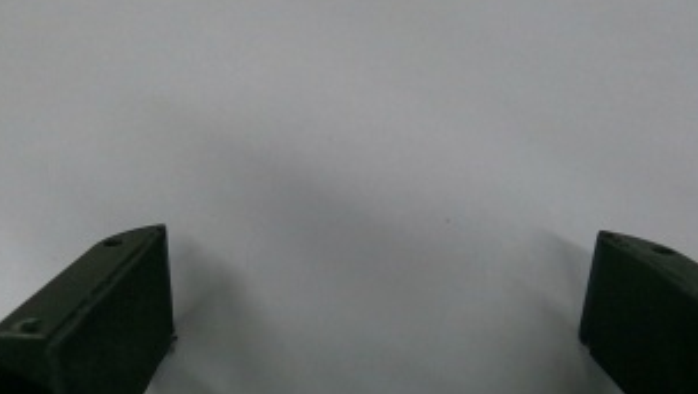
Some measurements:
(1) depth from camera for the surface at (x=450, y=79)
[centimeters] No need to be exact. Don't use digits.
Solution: fourteen centimetres
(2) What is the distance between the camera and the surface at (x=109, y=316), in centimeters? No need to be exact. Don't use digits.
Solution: seven centimetres
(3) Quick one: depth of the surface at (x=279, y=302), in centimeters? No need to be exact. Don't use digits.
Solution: eleven centimetres
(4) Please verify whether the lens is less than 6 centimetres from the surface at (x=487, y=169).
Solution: nope
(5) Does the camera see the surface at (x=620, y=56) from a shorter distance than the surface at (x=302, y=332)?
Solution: nope
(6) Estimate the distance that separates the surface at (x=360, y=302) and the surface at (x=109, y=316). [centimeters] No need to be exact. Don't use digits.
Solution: six centimetres
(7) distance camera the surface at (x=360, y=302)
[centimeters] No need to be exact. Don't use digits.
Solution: eleven centimetres
